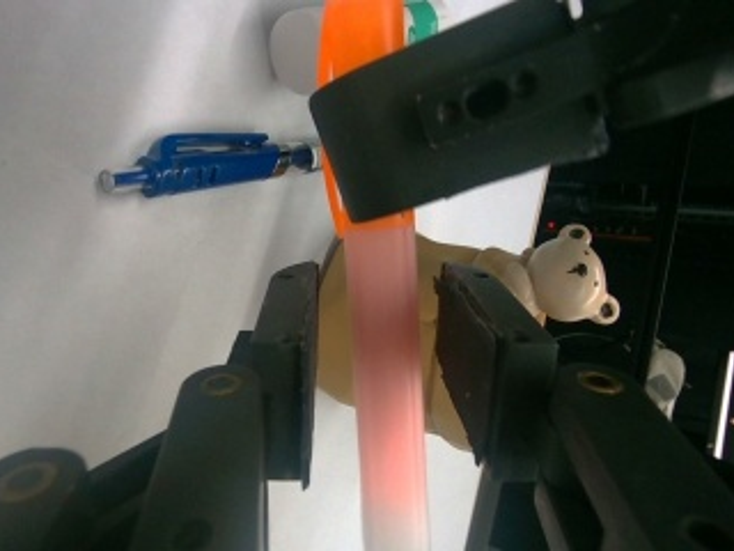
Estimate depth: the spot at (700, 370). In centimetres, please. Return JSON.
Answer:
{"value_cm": 148.7}
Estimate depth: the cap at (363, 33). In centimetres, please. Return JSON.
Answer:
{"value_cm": 8.4}
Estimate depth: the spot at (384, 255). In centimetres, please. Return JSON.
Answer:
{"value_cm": 8.8}
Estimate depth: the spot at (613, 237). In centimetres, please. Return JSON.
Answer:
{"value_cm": 185.4}
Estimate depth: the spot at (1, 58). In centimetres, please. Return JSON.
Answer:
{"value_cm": 9.7}
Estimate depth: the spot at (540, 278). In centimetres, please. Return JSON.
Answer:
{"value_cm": 16.4}
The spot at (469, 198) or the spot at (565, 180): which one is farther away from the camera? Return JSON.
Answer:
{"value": "spot at (565, 180)"}
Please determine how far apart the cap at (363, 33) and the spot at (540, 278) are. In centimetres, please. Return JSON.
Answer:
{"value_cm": 10.6}
